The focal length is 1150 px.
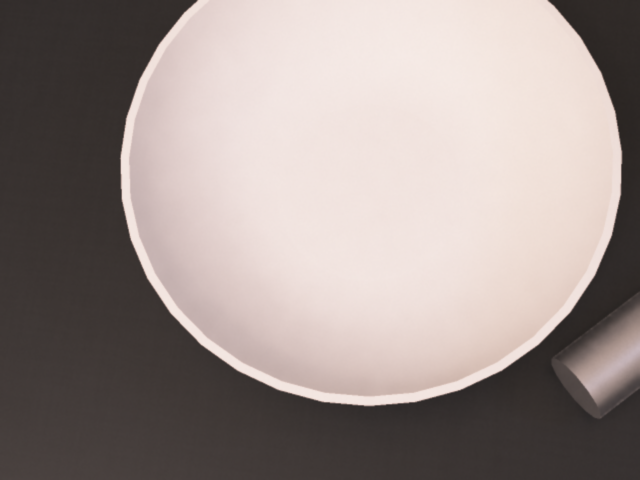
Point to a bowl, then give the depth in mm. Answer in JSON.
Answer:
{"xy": [371, 187], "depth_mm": 448}

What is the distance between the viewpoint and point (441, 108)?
0.455 metres

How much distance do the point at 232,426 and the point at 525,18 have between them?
187mm

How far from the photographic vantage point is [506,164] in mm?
444

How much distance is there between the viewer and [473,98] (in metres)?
0.451

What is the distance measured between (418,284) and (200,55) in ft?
0.394

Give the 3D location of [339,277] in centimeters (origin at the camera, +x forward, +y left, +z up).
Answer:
(43.9, -0.7, -1.4)

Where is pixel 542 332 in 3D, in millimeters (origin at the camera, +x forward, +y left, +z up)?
(389, -75, -31)

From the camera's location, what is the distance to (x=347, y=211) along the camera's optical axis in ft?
1.463

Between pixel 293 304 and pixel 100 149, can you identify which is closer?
pixel 293 304

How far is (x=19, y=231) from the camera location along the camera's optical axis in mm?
455

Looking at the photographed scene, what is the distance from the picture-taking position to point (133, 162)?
0.416 meters

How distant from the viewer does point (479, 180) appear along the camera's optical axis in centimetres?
44.6

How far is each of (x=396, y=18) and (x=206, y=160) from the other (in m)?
0.093

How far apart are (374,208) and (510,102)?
0.066 meters

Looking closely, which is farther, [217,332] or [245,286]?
[245,286]

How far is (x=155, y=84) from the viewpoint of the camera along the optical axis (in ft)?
1.397
